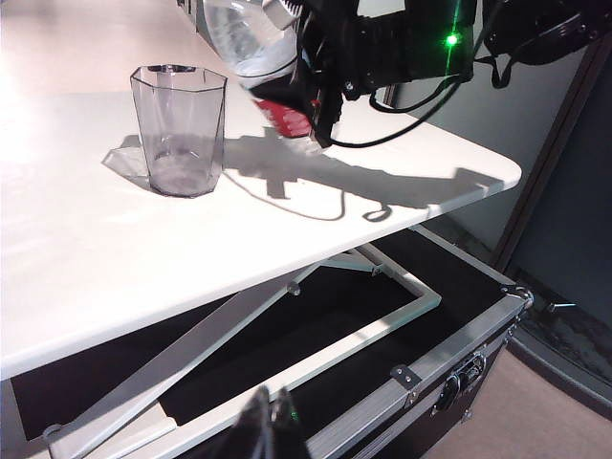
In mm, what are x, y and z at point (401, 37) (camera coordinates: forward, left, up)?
(362, -72, 160)

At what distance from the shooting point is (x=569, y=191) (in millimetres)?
1145

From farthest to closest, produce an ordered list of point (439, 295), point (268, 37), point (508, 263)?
point (508, 263) > point (439, 295) > point (268, 37)

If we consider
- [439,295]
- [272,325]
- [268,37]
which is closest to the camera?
[268,37]

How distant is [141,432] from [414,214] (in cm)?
36.8

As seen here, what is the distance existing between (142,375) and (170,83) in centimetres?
31.1

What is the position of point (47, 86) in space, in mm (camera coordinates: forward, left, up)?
(2721, 1667, 901)

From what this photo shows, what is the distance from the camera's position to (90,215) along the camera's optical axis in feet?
1.183

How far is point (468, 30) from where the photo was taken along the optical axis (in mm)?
343

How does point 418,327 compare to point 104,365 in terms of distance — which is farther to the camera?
point 418,327

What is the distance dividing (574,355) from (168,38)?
4235 millimetres

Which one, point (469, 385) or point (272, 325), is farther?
point (469, 385)

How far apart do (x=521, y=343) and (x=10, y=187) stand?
1380 mm

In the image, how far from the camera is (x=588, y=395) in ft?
4.018

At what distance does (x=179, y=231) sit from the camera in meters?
0.358

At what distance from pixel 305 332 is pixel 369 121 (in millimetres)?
336

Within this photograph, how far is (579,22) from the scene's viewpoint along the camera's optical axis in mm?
317

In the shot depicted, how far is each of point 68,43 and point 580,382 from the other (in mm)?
4144

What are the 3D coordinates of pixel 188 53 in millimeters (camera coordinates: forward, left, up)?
(3832, 1101, 1561)

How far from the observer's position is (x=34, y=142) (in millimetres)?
457

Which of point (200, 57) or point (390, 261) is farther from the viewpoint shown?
point (200, 57)

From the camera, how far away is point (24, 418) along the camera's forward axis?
443 millimetres

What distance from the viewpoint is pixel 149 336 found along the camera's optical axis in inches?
21.15
